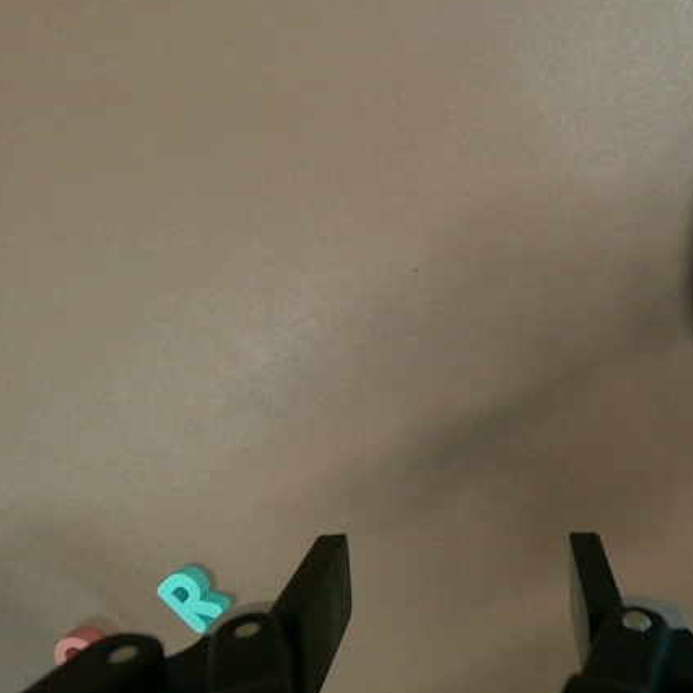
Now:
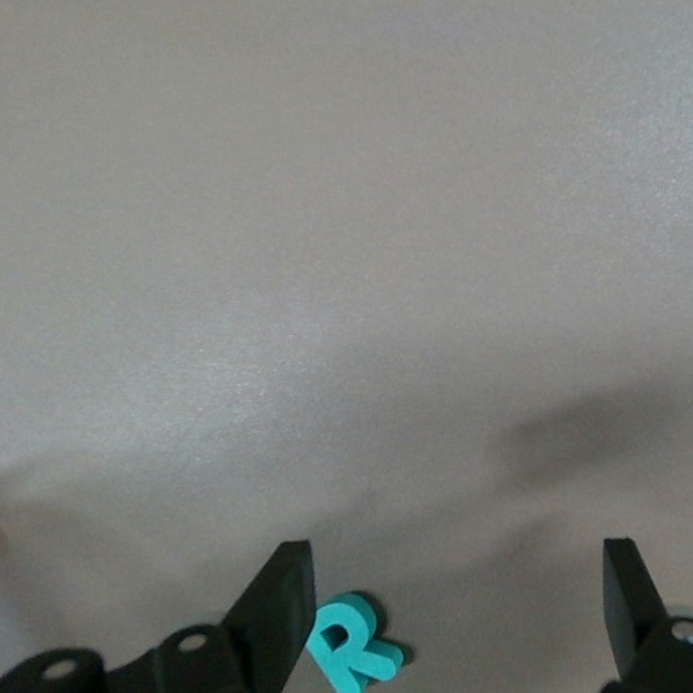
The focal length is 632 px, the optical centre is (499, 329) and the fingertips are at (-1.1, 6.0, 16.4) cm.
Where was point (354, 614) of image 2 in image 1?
[188, 578]
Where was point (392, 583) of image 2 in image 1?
[212, 554]
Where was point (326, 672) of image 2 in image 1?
[182, 616]
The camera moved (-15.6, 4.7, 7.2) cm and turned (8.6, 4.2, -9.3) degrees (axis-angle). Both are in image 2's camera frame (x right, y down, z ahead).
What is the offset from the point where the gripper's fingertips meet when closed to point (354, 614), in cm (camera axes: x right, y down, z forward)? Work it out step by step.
In image 1: (188, 578)
Lens distortion: small
Corrected for the turn = (188, 578) rotated by (-8.6, -4.2, 9.3) degrees = (54, 643)
Parallax in x = 54 - 354 = -300 px
Pixels from centre = 54 - 499 = -445 px
Depth = (focal length × move right - pixels from centre × move ahead) / parallax = (632 × (-15.6) - (-445) × 7.2) / (-300) = (-9859.2 - (-3204)) / (-300) = -6655.2 / (-300) = 22.2 cm
Right of the camera = (x - centre x) × depth / focal length = (354 - 499) × 22.2 / 632 = -5.1 cm
Down from the camera = (y - centre y) × depth / focal length = (614 - 329) × 22.2 / 632 = 10.0 cm
Offset = (right, down, depth) - fingertips = (-5.1, 10.0, 22.2) - (-1.1, 6.0, 16.4) = (-4.0, 4.0, 5.8) cm
Between the fingers? no
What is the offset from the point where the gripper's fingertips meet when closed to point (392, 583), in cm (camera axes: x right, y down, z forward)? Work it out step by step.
In image 1: (212, 554)
Lens distortion: small
Corrected for the turn = (212, 554) rotated by (-8.6, -4.2, 9.3) degrees = (88, 619)
Parallax in x = 88 - 392 = -304 px
Pixels from centre = 88 - 499 = -411 px
Depth = (focal length × move right - pixels from centre × move ahead) / parallax = (632 × (-15.6) - (-411) × 7.2) / (-304) = (-9859.2 - (-2959.2)) / (-304) = -6900 / (-304) = 22.7 cm
Right of the camera = (x - centre x) × depth / focal length = (392 - 499) × 22.7 / 632 = -3.8 cm
Down from the camera = (y - centre y) × depth / focal length = (583 - 329) × 22.7 / 632 = 9.1 cm
Offset = (right, down, depth) - fingertips = (-3.8, 9.1, 22.7) - (-1.1, 6.0, 16.4) = (-2.7, 3.1, 6.3) cm
Between the fingers? no
